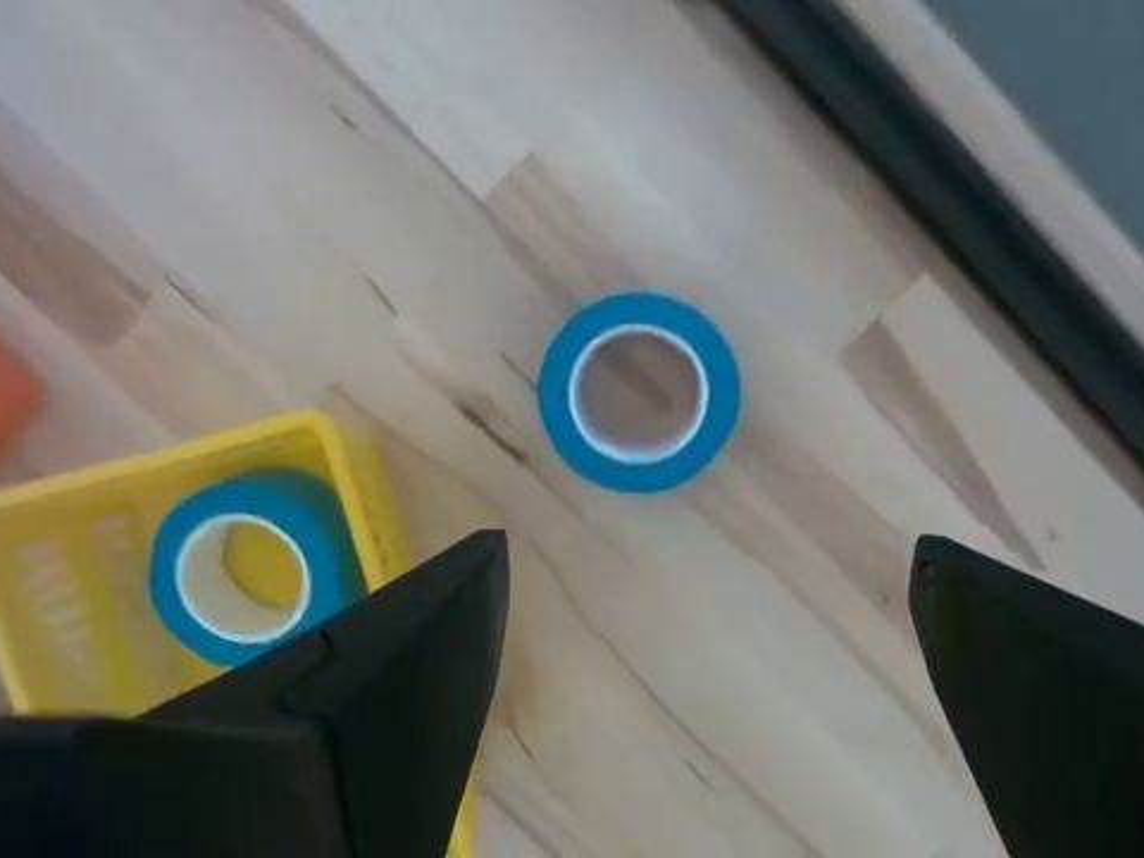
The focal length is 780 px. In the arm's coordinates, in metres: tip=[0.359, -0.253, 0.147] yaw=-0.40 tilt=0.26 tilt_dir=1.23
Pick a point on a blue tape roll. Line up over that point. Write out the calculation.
Blue tape roll: at (625, 468)
Where the gripper would land: (683, 454)
Gap right in the image ≈ -0.016 m
Gap up in the image ≈ -0.005 m
Image right, in the arm's axes = (cos(yaw), sin(yaw)) = (cos(-0.40), sin(-0.40)) = (0.921, -0.389)
Image up, in the arm's axes = (-sin(yaw), cos(yaw)) = (0.389, 0.921)
Move = gap right · image right + gap up · image up = -0.016 · (0.921, -0.389) + (-0.005) · (0.389, 0.921) = (-0.017, 0.002) m
Goal = tip + move = (0.359, -0.253) + (-0.017, 0.002) = (0.342, -0.251) m
Length of the move = √((-0.017)² + 0.002²) = 0.017 m
Lined up to begin with (within 0.02 m)? 0.017 < 0.02, so yes
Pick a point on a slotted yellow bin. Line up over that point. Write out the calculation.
Slotted yellow bin: at (48, 537)
Where the gripper would land: (683, 454)
Gap right in the image ≈ -0.190 m
Gap up in the image ≈ -0.024 m
Image right, in the arm's axes = (cos(yaw), sin(yaw)) = (cos(-0.40), sin(-0.40)) = (0.921, -0.389)
Image up, in the arm's axes = (-sin(yaw), cos(yaw)) = (0.389, 0.921)
Move = gap right · image right + gap up · image up = -0.190 · (0.921, -0.389) + (-0.024) · (0.389, 0.921) = (-0.184, 0.052) m
Goal = tip + move = (0.359, -0.253) + (-0.184, 0.052) = (0.175, -0.201) m
Length of the move = √((-0.184)² + 0.052²) = 0.191 m
Lined up to begin with (within 0.02 m)? 0.191 ≥ 0.02, so no
